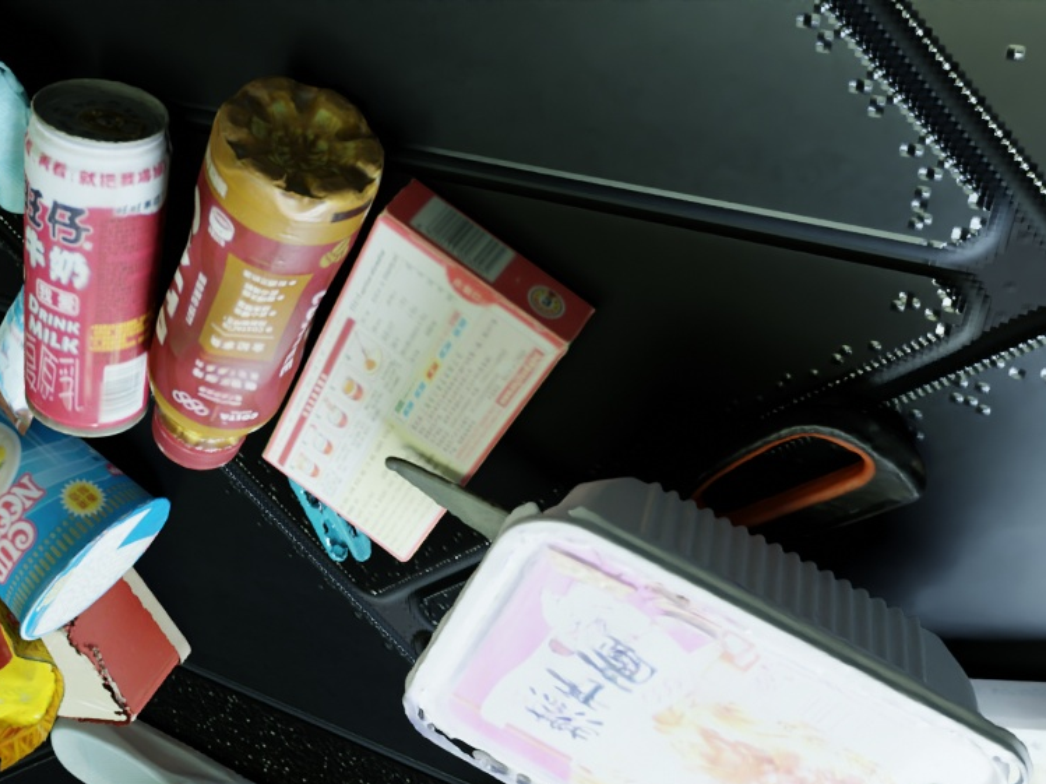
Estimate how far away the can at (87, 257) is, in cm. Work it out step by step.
Edge pixels: (96, 80), (96, 437)
Real size ≈ 14.0 cm
Size in pixels = 437 - 80 = 357 px
Focal length ≈ 1280 px
Distance from the camera = focal length · real size / size in pixels = 1280 · 14.0 / 357 = 50.2 cm
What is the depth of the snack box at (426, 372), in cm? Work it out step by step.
Edge pixels: (499, 239), (311, 497)
Real size ≈ 12.1 cm
Size in pixels = √((499 - 311)² + (497 - 239)²) = 319 px
Distance from the camera = focal length · real size / size in pixels = 1280 · 12.1 / 319 = 48.6 cm
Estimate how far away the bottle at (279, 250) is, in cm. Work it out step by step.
Edge pixels: (314, 87), (205, 470)
Real size ≈ 14.8 cm
Size in pixels = √((314 - 205)² + (470 - 87)²) = 398 px
Distance from the camera = focal length · real size / size in pixels = 1280 · 14.8 / 398 = 47.6 cm
